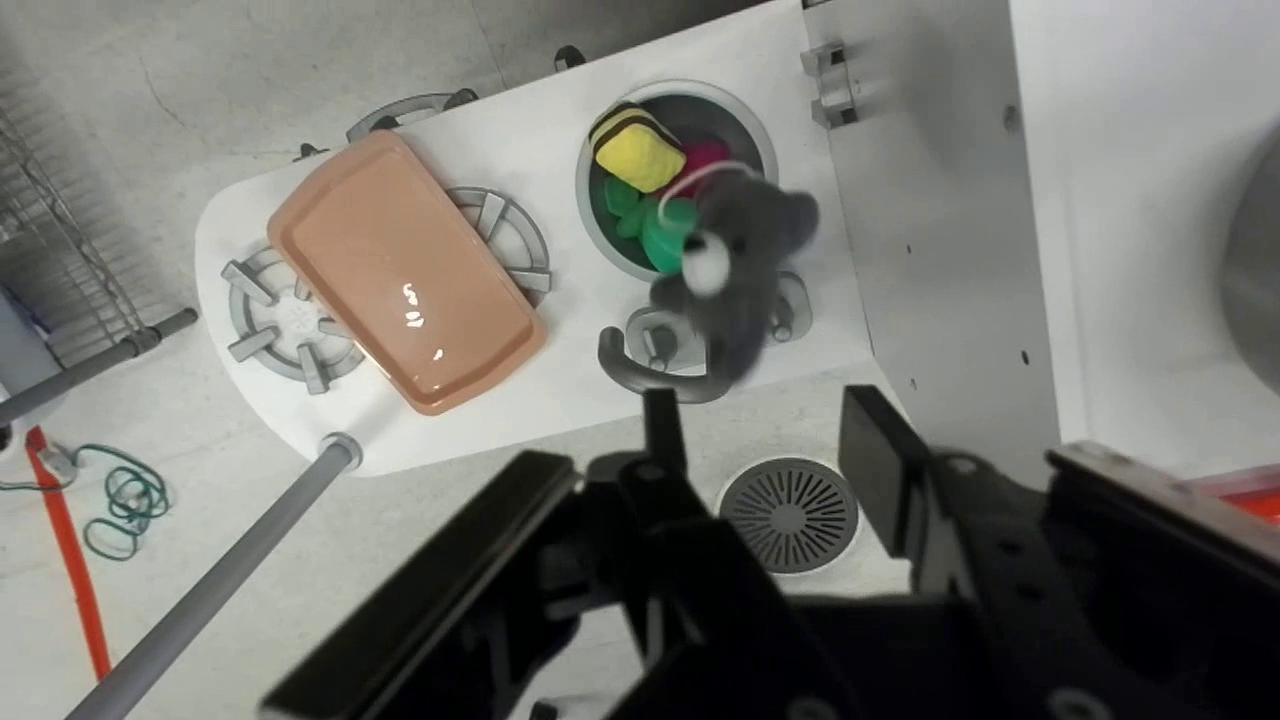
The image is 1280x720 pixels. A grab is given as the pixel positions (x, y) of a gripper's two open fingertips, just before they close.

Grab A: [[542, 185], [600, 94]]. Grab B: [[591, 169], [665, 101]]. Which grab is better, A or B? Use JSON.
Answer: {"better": "B", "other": "misses"}

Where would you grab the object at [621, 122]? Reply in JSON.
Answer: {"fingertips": [[606, 179], [668, 109]]}

